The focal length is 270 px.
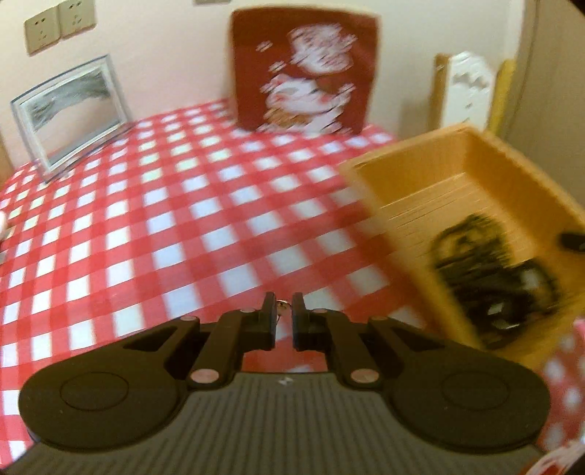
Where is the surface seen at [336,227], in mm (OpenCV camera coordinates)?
(56, -4, 291)

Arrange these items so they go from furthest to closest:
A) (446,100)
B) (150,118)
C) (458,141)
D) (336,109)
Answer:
(446,100)
(150,118)
(336,109)
(458,141)

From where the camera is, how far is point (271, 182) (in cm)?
34.2

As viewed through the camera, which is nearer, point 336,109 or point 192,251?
point 192,251

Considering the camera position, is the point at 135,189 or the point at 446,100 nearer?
the point at 135,189

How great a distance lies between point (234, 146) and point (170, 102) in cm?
26.0

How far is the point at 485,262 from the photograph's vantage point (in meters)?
0.204

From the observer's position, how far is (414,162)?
0.302 metres

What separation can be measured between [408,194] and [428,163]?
51 mm

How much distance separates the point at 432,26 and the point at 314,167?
806mm

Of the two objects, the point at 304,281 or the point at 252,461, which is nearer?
the point at 252,461

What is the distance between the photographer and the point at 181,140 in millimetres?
427

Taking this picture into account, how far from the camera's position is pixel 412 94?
31.67 inches

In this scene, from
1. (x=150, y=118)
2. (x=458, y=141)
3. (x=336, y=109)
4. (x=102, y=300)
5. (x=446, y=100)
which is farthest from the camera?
(x=446, y=100)

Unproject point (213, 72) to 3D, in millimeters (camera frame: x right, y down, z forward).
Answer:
(-160, -355, 520)

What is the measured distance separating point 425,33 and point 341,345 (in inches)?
39.52

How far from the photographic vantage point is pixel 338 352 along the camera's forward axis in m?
0.069

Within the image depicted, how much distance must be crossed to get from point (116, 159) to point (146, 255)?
0.247m

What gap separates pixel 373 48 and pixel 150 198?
1.286ft

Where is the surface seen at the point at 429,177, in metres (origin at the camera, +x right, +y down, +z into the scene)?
(0.191, -0.070, 0.320)

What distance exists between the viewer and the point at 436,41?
0.673 metres

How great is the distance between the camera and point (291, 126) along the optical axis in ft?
1.421

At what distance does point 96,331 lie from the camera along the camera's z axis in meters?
0.188
